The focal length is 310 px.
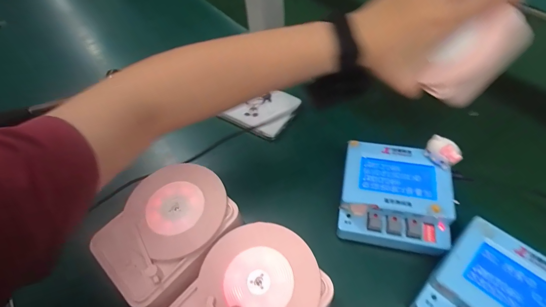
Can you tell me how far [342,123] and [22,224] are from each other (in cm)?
35.4

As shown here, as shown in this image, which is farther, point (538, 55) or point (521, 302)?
point (538, 55)

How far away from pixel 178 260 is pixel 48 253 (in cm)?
9.8

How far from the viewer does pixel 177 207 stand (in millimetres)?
308

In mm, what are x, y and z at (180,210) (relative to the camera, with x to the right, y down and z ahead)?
(-92, 57, 307)

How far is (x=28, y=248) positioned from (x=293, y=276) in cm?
19.6

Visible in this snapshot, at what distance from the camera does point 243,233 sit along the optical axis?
28.5 centimetres

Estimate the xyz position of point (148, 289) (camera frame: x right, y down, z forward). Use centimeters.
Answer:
(-10.9, 11.9, 27.1)

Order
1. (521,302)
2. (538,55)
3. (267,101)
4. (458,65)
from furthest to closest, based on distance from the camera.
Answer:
1. (538,55)
2. (267,101)
3. (458,65)
4. (521,302)

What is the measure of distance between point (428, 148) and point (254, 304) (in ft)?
0.718

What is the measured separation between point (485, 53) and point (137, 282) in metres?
0.375

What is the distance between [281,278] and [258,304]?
0.028 m

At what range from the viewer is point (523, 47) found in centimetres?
28.5

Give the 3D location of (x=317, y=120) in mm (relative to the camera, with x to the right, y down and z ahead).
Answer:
(61, -46, 424)

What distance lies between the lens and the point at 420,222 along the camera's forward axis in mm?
294

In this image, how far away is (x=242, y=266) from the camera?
26.9 cm

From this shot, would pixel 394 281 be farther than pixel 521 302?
Yes

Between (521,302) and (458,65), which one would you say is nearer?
(521,302)

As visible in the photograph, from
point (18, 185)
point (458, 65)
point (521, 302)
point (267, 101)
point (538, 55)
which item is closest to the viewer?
point (18, 185)

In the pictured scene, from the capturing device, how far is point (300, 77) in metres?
0.315

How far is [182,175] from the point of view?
1.074ft

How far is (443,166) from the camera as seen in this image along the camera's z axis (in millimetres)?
302

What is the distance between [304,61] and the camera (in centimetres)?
30.8
